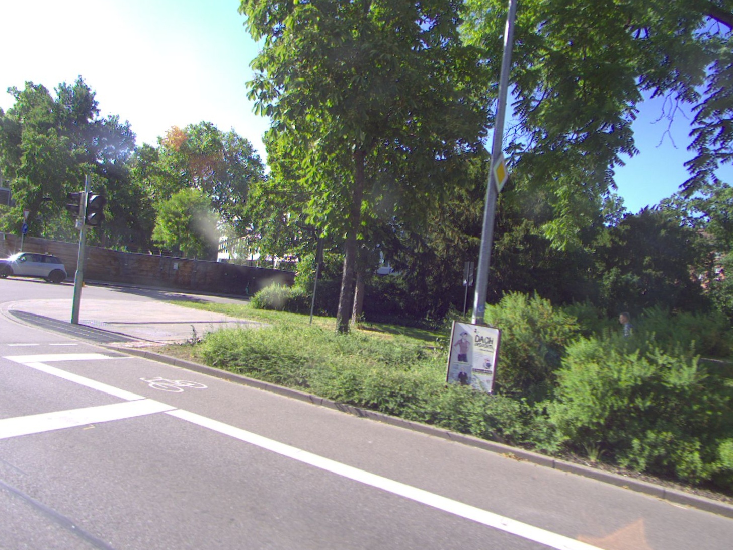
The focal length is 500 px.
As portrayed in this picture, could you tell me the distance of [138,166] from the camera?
200ft

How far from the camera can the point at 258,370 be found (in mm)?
7829

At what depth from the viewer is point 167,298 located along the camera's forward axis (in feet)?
86.7

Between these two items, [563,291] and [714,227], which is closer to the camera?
[563,291]

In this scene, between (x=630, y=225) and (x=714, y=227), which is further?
(x=714, y=227)

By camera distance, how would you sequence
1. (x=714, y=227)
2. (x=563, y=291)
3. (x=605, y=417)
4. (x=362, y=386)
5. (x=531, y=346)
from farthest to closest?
(x=714, y=227) → (x=563, y=291) → (x=531, y=346) → (x=362, y=386) → (x=605, y=417)

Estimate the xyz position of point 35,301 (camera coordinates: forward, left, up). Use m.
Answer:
(15.79, 11.02, -0.84)

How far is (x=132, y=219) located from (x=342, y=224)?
6103 cm

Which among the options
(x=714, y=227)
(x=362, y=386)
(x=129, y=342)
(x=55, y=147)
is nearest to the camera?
(x=362, y=386)

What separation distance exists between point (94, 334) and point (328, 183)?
6.11 meters

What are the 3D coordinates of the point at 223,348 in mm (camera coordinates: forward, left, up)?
(8368, 2475, -1215)

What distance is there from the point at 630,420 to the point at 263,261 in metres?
38.7

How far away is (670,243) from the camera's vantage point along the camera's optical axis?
36.9 metres

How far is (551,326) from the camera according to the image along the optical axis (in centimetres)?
768

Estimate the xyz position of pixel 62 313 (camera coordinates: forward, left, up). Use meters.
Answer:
(13.32, 8.52, -1.03)

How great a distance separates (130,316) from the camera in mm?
14634

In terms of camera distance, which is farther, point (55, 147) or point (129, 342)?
point (55, 147)

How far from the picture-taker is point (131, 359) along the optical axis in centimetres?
835

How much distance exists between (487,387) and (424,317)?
60.5 ft

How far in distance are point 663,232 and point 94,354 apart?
3725 cm

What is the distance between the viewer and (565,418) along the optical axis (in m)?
6.02

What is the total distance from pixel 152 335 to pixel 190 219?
27.8 meters

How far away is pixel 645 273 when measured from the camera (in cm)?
3482
